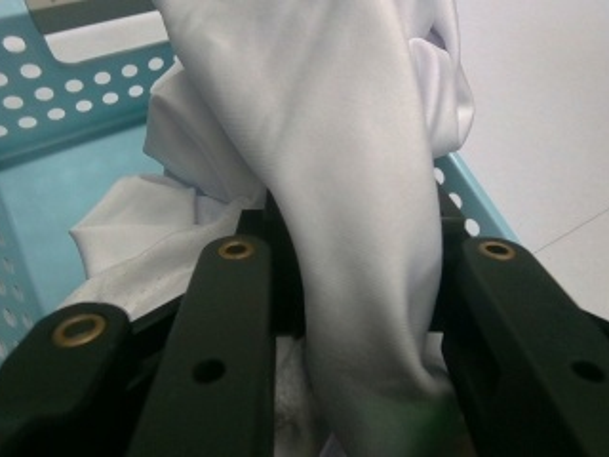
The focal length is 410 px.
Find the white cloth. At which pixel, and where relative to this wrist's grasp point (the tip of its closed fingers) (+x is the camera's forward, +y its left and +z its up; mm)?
[341, 191], offset (-27, 1, 3)

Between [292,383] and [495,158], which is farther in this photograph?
[495,158]

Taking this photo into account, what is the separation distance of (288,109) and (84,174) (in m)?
0.201

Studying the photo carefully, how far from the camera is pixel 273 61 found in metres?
0.089

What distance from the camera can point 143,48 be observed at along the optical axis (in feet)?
0.751

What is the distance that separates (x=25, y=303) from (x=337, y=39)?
0.643 feet

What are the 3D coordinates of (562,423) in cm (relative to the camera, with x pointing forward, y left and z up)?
(4.7, -3.0, -2.3)

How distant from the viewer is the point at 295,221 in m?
0.082

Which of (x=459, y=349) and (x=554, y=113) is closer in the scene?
(x=459, y=349)

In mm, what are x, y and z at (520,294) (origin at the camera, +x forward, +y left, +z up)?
(68, -36, -11)

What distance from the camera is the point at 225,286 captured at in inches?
2.79

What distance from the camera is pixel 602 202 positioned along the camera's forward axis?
0.306 metres

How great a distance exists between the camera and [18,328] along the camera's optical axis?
18.3cm

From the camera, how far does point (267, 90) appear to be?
8.8cm

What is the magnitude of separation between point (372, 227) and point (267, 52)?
0.147 feet

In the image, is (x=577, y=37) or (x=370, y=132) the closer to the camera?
(x=370, y=132)

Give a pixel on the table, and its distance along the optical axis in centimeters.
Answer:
[600,124], 33.8 centimeters

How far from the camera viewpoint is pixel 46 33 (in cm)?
19.5
